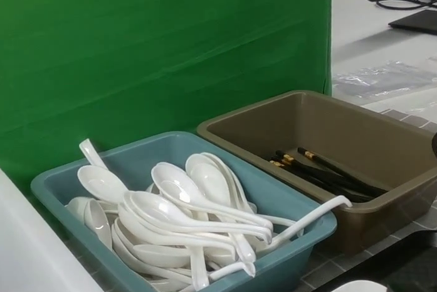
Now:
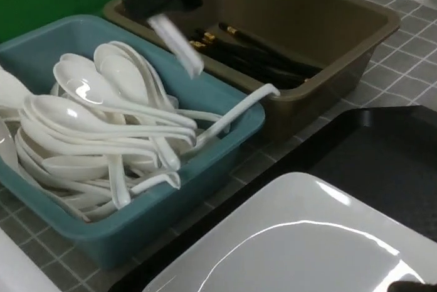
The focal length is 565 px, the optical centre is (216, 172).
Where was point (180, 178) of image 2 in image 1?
[256, 267]
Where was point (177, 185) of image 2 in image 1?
[252, 273]
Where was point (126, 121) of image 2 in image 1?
[209, 218]
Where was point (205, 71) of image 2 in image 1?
[283, 181]
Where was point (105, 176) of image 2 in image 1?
[187, 265]
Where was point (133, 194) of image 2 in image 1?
[211, 279]
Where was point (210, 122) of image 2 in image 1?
[285, 227]
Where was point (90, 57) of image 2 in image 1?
[182, 166]
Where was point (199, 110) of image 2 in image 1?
[275, 216]
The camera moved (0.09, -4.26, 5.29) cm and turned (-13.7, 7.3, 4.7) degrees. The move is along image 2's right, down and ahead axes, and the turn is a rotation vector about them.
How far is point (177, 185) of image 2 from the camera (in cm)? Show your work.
Same point in image 1: (252, 273)
Lens distortion: small
With the camera's turn undone = (252, 273) rotated by (13.7, -7.3, -4.7) degrees = (182, 136)
Parallax in y = 136 - 185 = -49 px
Pixels from centre = 136 - 172 = -36 px
Depth = (focal length × move down - pixels from centre × move ahead) / parallax = (565 × (-4.26) - (-36) × 5.29) / (-49) = (-2406.9 - (-190.44)) / (-49) = -2216.46 / (-49) = 45.2 cm
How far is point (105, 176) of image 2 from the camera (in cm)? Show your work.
Same point in image 1: (187, 265)
Lens distortion: small
With the camera's turn undone = (187, 265) rotated by (13.7, -7.3, -4.7) degrees = (117, 134)
Parallax in y = 134 - 176 = -42 px
Pixels from centre = 134 - 172 = -38 px
Depth = (focal length × move down - pixels from centre × move ahead) / parallax = (565 × (-4.26) - (-38) × 5.29) / (-42) = (-2406.9 - (-201.02)) / (-42) = -2205.88 / (-42) = 52.5 cm
